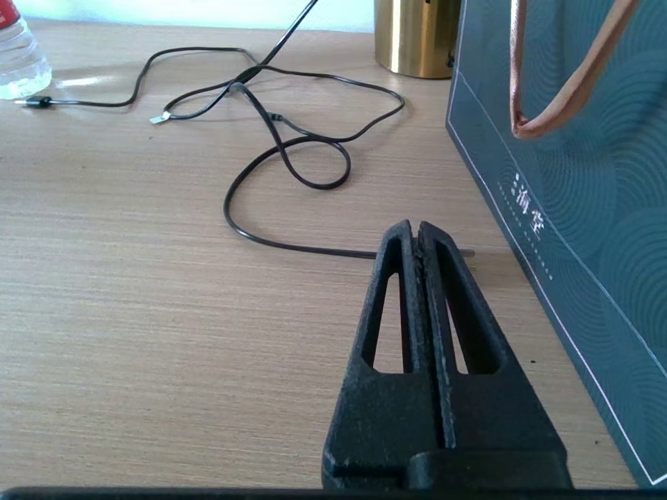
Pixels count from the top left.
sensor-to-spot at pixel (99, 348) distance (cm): 27.0
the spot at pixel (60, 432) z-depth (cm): 23.6
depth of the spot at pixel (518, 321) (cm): 26.2
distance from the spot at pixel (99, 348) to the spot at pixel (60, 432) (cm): 4.8
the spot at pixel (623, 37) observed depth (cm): 16.2
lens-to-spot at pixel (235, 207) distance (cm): 34.7
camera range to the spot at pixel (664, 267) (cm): 16.2
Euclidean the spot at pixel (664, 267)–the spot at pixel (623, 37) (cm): 9.1
